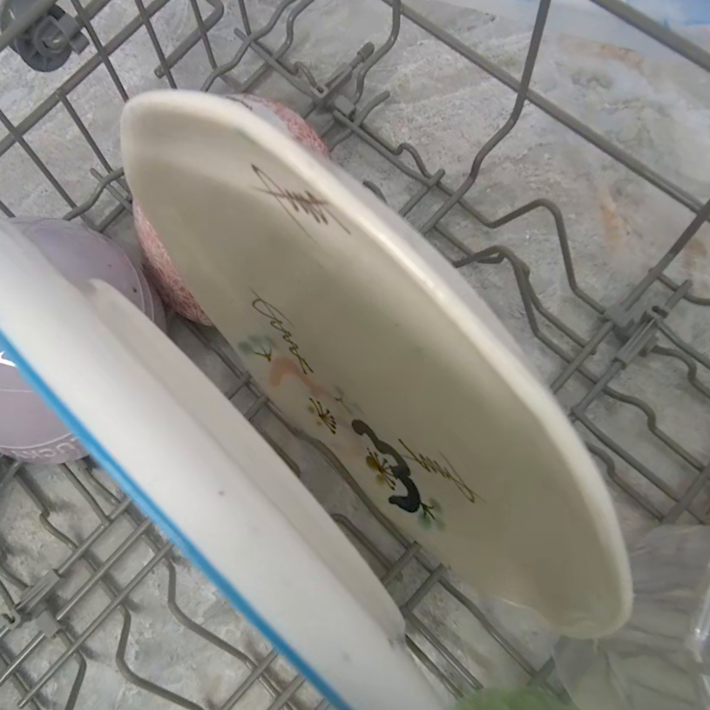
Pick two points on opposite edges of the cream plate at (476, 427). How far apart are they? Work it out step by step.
True size ≈ 15.3 cm
Edges: (129, 102), (629, 602)
Apparent size = sqrt((629 - 129)^2 + (602 - 102)^2) = 707 px
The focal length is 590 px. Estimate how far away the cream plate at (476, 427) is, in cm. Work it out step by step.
Distance = focal length * true size / apparent size = 590 * 15.3 / 707 = 12.8 cm
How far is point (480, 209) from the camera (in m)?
0.312
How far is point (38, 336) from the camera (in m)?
0.089
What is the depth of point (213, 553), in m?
0.085
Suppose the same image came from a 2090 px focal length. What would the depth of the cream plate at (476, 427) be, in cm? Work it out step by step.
Distance = focal length * true size / apparent size = 2090 * 15.3 / 707 = 45.2 cm
